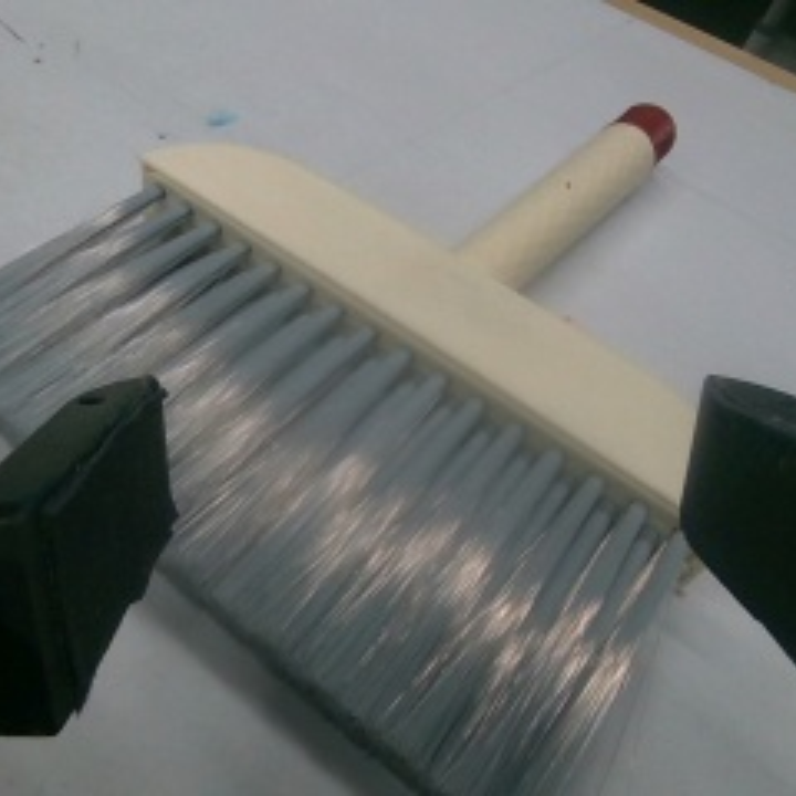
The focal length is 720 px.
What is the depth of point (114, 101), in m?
0.233
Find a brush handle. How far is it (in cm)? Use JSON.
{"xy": [565, 207], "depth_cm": 21.3}
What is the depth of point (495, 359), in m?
0.160
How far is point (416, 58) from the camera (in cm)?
30.0
